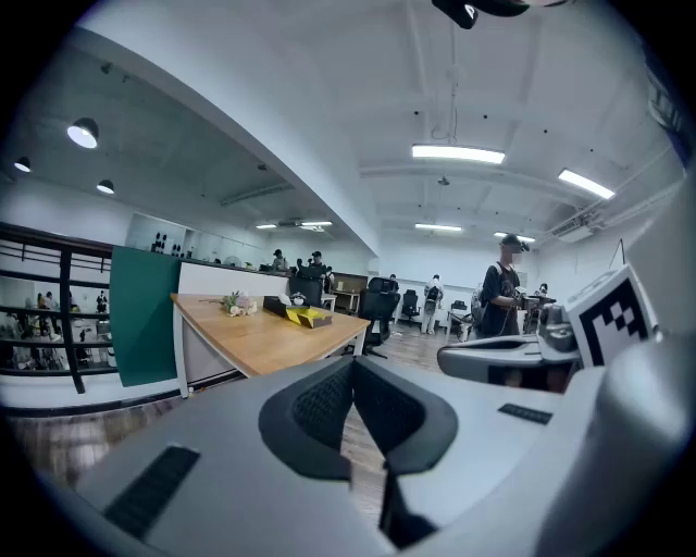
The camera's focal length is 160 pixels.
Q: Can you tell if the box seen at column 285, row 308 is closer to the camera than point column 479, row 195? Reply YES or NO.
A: YES
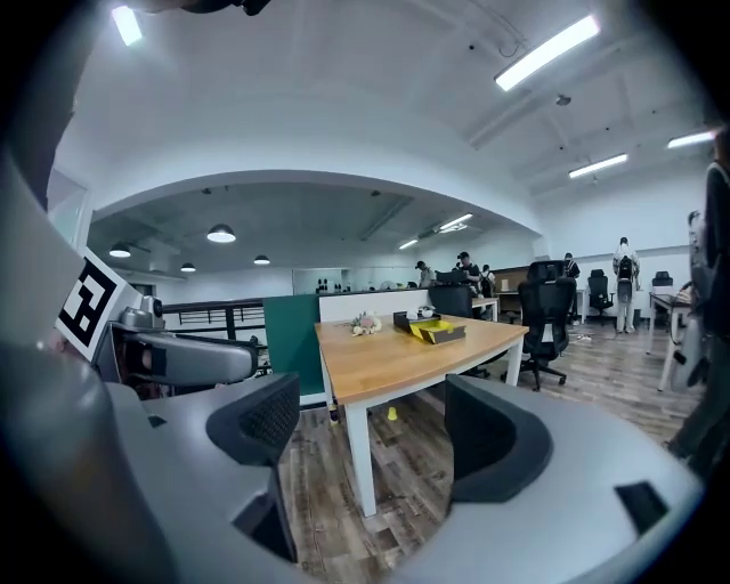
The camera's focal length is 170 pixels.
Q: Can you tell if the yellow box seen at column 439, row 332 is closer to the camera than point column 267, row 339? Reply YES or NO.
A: YES
